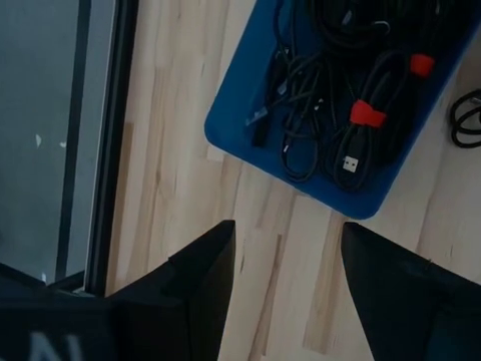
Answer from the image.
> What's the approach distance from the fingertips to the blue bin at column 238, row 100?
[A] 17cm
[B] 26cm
B
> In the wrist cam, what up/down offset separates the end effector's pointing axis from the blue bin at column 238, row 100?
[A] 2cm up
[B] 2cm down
A
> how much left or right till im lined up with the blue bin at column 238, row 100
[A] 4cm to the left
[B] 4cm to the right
A
